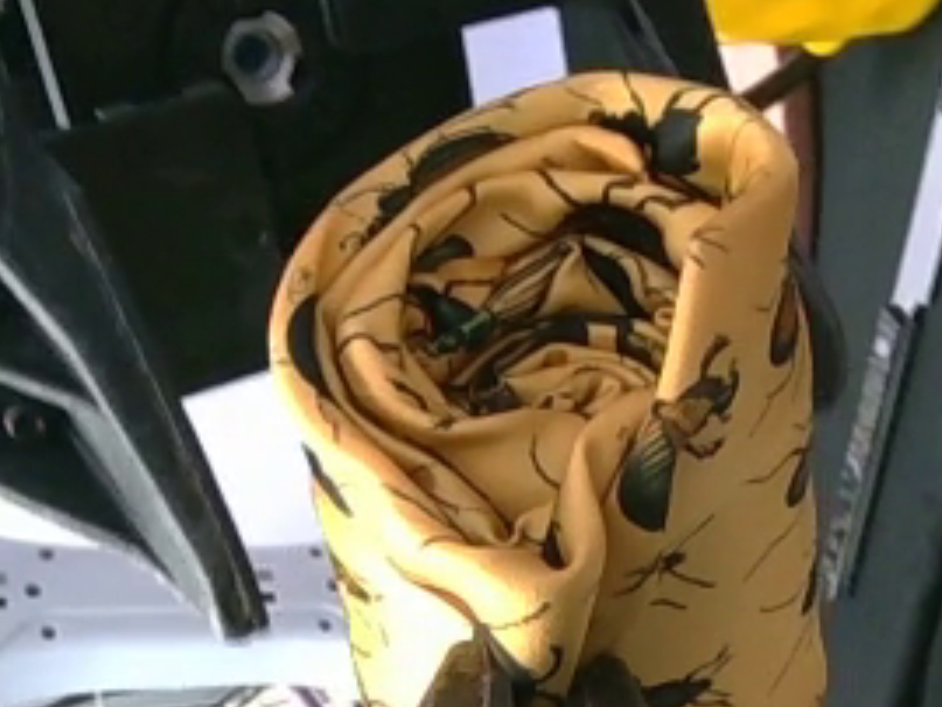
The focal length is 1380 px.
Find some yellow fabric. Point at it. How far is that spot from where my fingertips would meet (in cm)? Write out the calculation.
Where the fingertips would meet: pixel (553, 672), depth ≈ 14.9 cm
Yellow fabric: pixel (541, 330), depth ≈ 16.1 cm
Ahead = object depth − fingertip depth = 16.1 − 14.9 = 1.2 cm
Right of the fingertips ≈ -0.2 cm
Down from the fingertips ≈ -3.9 cm
Distance = √(ahead² + right² + down²) = √(1.2² + (-0.2)² + (-3.9)²) = 4.1 cm
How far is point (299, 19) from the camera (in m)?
0.237
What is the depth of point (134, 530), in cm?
20.0
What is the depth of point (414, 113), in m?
0.252
